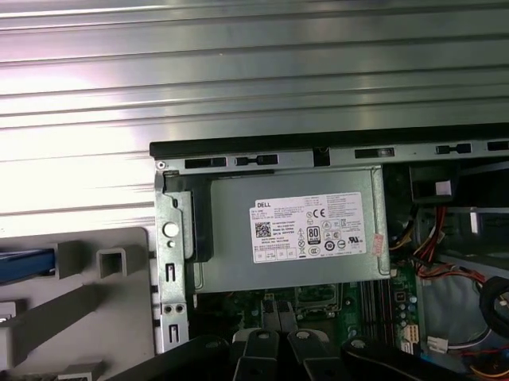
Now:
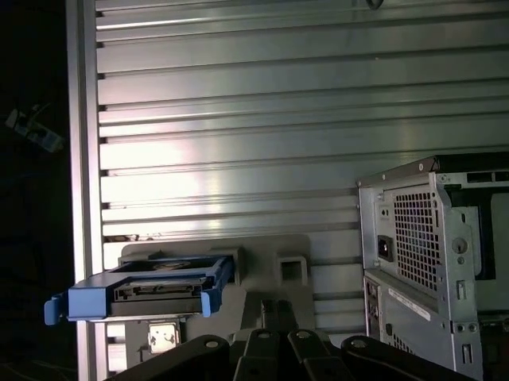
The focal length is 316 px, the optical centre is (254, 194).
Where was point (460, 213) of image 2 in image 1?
[172, 199]
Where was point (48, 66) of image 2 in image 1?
out of view
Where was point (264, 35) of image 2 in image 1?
[107, 31]
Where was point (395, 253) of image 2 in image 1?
hidden
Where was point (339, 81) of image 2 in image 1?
[180, 76]
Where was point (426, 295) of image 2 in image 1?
hidden
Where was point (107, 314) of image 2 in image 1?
out of view
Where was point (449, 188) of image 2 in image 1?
[169, 174]
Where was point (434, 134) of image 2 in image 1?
[272, 128]
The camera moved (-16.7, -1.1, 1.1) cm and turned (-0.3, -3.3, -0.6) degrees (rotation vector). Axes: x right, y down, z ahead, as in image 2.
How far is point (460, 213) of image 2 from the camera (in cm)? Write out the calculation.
Match in image 1: (172, 199)
Lens distortion: small
Corrected for the turn = (172, 199) rotated by (0.3, 3.3, 0.6) degrees = (191, 197)
Parallax in x = 191 - 460 = -269 px
Pixels from centre = 191 - 254 = -63 px
Depth = (focal length * move right - pixels from centre * move ahead) / parallax = (316 * (-16.7) - (-63) * 1.1) / (-269) = (-5277.2 - (-69.3)) / (-269) = -5207.9 / (-269) = 19.4 cm
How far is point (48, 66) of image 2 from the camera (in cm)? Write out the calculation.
Match in image 1: out of view, so can't triangulate
Depth by eye ≈ 125.2 cm
